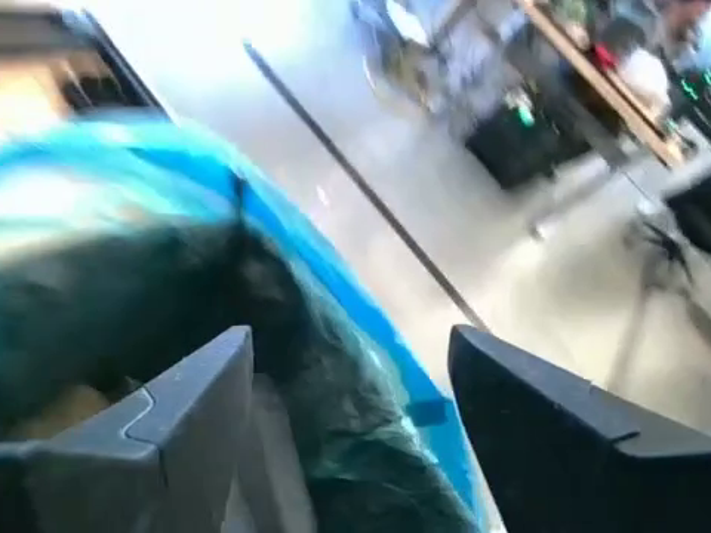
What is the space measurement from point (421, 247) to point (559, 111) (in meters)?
1.318

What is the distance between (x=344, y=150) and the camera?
7.853ft

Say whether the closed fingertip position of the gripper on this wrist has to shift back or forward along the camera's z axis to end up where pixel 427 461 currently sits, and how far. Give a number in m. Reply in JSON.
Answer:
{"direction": "forward", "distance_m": 0.100}

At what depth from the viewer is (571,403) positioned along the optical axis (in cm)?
7.1

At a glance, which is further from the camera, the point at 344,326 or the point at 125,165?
the point at 344,326

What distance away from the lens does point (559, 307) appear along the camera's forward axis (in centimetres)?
282.2

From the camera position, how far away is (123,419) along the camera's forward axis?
2.38 inches

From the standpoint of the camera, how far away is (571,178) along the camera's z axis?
3.784m

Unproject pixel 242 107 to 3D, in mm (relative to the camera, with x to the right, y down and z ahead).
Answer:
(-511, -714, 2105)

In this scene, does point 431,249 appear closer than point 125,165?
No

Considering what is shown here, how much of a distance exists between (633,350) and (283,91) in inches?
100.99

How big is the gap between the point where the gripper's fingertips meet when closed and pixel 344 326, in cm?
10.8

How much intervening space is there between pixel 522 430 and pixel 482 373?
14mm

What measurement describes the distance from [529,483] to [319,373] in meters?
0.145

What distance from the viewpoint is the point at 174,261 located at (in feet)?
0.676

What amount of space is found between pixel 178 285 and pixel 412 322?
183.7 centimetres

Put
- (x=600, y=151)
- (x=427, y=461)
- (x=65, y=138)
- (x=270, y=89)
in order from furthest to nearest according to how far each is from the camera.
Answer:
(x=600, y=151)
(x=270, y=89)
(x=427, y=461)
(x=65, y=138)

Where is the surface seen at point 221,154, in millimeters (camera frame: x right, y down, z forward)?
(-61, -51, 213)

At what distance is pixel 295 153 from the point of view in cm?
215.0

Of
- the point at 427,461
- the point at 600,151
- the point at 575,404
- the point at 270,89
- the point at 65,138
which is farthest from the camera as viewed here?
the point at 600,151

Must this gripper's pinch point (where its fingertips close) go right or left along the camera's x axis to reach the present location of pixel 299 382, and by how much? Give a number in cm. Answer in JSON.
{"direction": "left", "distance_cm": 2.6}

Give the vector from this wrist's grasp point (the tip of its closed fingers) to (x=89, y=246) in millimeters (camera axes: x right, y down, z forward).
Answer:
(-101, -26, 62)

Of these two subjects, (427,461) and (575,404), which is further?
(427,461)

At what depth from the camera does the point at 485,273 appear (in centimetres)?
255.4

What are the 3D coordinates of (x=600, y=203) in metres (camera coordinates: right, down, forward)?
(1.971, -0.510, 4.058)

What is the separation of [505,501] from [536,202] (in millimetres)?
3545

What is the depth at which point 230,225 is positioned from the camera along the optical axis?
0.717 feet
